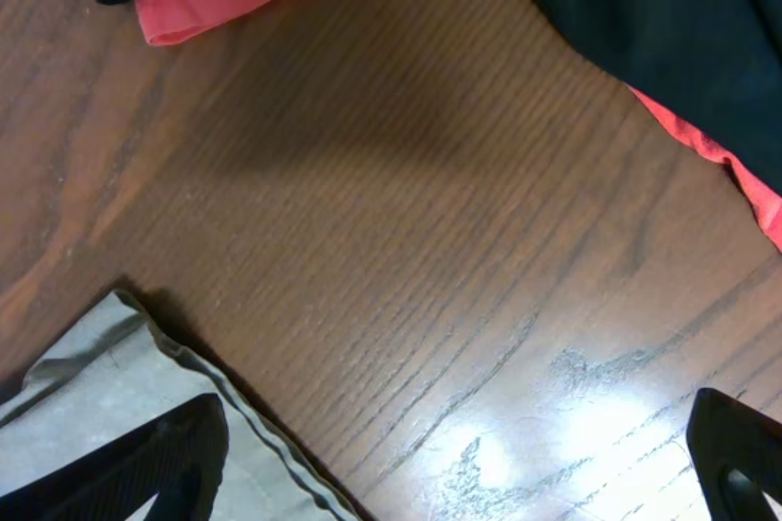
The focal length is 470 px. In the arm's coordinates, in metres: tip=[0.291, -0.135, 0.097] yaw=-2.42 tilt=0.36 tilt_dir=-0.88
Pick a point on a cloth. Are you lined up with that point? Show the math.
Cloth: pixel (115, 375)
Where the gripper would land: (451, 322)
Gap right in the picture ≈ -0.147 m
Gap up in the picture ≈ -0.025 m
Picture right, in the arm's axes = (cos(yaw), sin(yaw)) = (cos(-2.42), sin(-2.42)) = (-0.751, -0.661)
Picture up, in the arm's axes = (-sin(yaw), cos(yaw)) = (0.661, -0.751)
Move = gap right · picture right + gap up · picture up = -0.147 · (-0.751, -0.661) + (-0.025) · (0.661, -0.751) = (0.094, 0.116) m
Goal = tip + move = (0.291, -0.135) + (0.094, 0.116) = (0.385, -0.019) m
Length of the move = √(0.094² + 0.116²) = 0.149 m
Lined up (within 0.02 m)? 0.149 ≥ 0.02, so no
